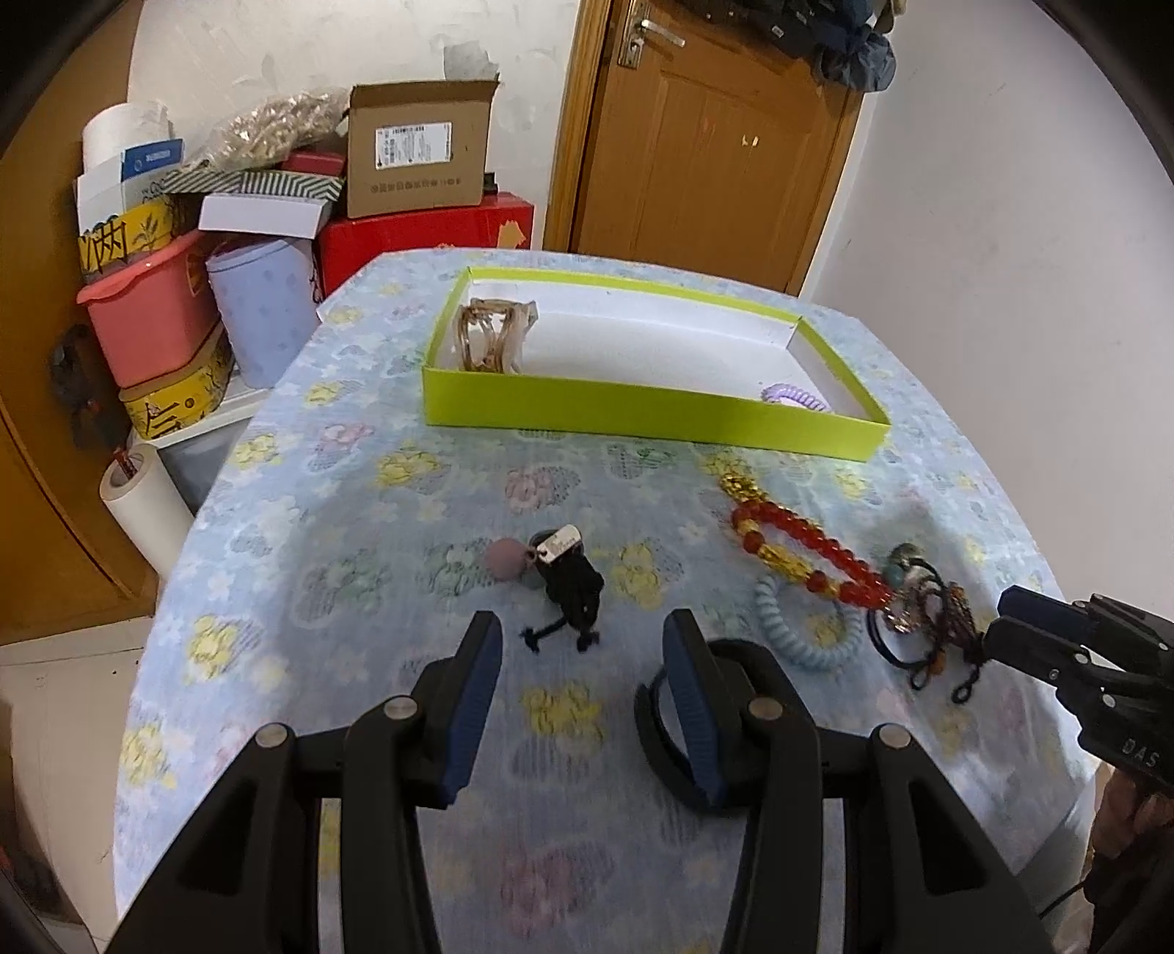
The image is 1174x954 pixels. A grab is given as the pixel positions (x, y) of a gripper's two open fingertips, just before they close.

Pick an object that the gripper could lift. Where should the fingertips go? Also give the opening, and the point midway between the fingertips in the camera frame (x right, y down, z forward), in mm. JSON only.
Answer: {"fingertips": [[478, 598], [622, 582]], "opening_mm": 54, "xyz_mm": [-10, 31, 160]}

